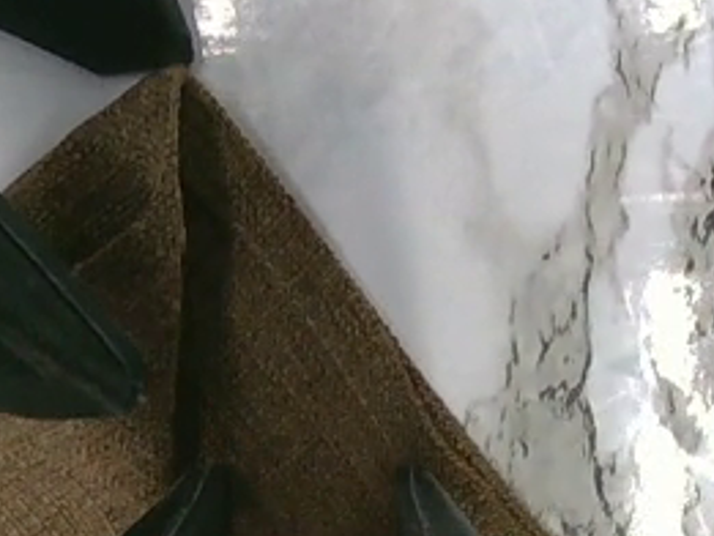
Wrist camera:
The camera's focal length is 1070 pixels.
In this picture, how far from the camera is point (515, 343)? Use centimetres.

roughly 14.9cm

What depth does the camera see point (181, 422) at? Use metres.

roughly 0.150m

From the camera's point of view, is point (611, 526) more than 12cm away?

yes

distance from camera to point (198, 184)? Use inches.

roughly 5.7in

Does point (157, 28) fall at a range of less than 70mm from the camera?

no

